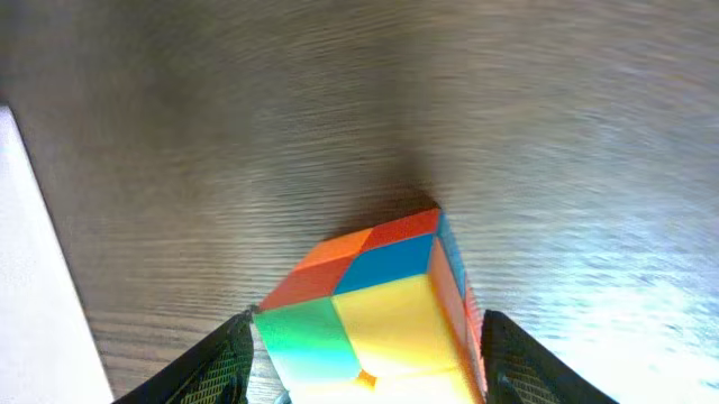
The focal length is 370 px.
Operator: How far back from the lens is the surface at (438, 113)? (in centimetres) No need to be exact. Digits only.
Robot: 12
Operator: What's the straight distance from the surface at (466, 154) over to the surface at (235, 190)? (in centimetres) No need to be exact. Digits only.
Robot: 9
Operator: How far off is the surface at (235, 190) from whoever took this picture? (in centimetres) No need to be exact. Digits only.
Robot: 15
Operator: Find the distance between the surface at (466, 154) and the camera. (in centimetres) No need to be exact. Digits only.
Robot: 12
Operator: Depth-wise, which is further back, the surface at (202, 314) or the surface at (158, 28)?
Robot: surface at (202, 314)
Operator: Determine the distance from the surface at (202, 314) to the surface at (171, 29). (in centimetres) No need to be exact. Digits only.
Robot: 12
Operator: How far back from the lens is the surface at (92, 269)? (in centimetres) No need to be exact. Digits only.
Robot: 18
